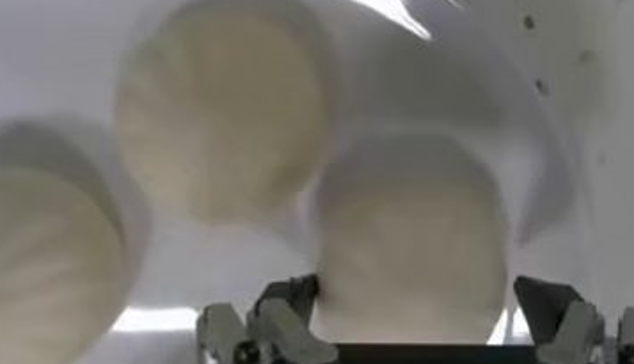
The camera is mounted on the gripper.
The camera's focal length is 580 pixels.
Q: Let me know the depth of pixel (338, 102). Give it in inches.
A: About 9.4 inches.
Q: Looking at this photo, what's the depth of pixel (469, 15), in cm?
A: About 22.7 centimeters.
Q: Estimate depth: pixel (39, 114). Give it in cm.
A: About 23.4 centimeters.
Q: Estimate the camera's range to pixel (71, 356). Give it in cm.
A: About 21.6 centimeters.
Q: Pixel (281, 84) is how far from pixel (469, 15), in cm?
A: About 8.1 centimeters.
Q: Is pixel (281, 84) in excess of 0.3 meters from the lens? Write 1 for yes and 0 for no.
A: 0
